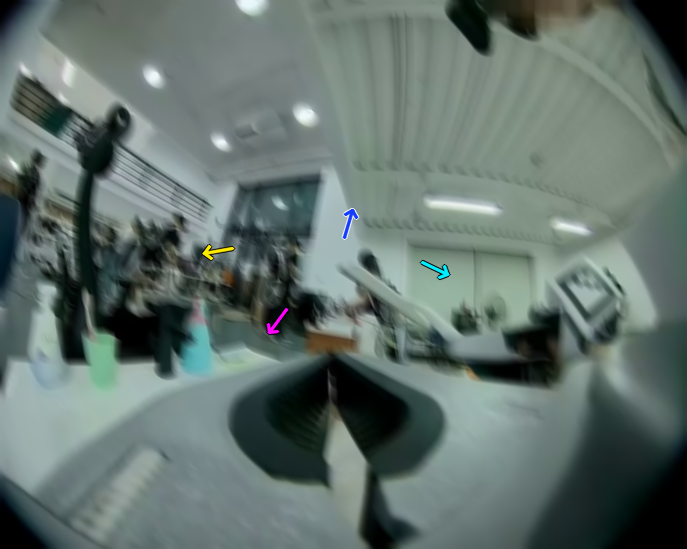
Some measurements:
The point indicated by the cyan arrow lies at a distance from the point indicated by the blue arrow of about 9 feet.
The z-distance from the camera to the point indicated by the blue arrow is 10 feet.
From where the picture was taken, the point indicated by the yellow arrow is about 7 feet away.
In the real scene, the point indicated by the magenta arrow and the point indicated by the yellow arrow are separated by 5 feet, point to point.
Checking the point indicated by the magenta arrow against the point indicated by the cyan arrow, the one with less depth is the point indicated by the magenta arrow.
